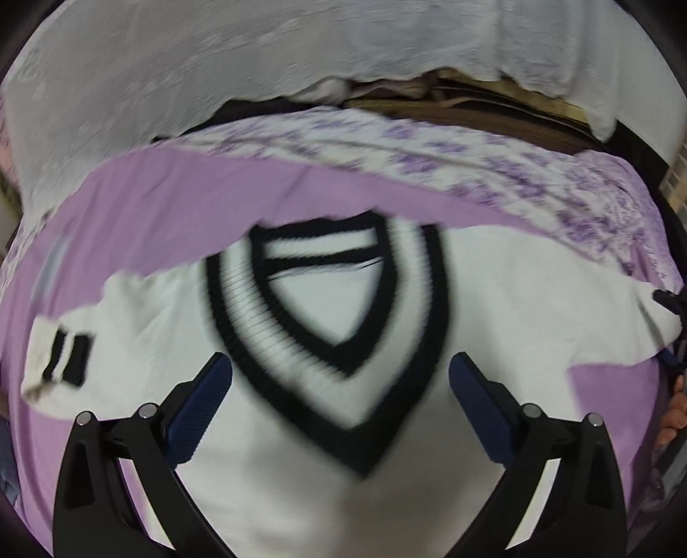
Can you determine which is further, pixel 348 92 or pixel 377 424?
pixel 348 92

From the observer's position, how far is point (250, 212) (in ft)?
0.911

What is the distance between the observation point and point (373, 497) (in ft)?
0.408

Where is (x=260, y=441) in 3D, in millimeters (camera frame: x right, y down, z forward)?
(-51, 102, 143)

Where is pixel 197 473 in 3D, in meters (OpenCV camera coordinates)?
(-0.094, 0.125, 0.122)

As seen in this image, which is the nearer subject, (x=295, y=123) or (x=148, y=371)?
(x=148, y=371)

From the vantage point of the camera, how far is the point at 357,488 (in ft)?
0.420

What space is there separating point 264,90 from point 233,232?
38.4 cm

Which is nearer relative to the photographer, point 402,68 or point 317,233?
point 317,233

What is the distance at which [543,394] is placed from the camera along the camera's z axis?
16.1 centimetres

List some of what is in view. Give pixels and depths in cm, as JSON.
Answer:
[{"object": "purple bedsheet", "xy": [163, 214], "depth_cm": 27.4}, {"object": "white sweater", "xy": [300, 494], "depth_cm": 12.3}, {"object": "white cover", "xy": [258, 64], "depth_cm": 37.4}]

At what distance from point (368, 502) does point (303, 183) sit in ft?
1.056

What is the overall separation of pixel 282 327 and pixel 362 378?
0.233ft

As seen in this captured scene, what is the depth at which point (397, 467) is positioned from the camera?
0.449ft

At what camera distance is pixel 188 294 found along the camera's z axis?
20.6 centimetres

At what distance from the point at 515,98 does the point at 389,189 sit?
0.411 m

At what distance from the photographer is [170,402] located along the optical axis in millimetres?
69

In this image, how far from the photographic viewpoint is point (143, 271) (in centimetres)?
22.2
